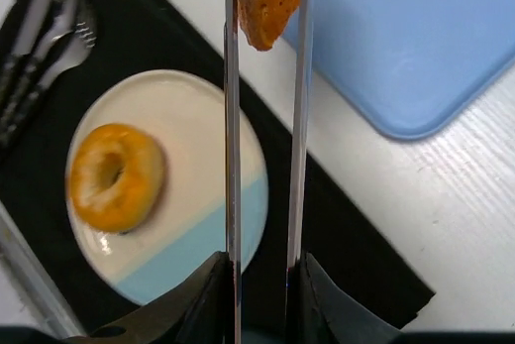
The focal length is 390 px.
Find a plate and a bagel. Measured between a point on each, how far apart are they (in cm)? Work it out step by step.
Plate: at (173, 105), depth ≈ 33.6 cm
Bagel: at (116, 176), depth ≈ 33.5 cm
Gap in the image plane ≈ 7.9 cm
Depth gap = 33.6 - 33.5 = 0.1 cm
Distance = √(gap in the image plane² + depth gap²) = √(7.9² + 0.1²) = 7.9 cm
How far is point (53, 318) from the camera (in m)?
0.421
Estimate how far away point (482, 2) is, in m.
0.266
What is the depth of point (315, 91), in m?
0.310
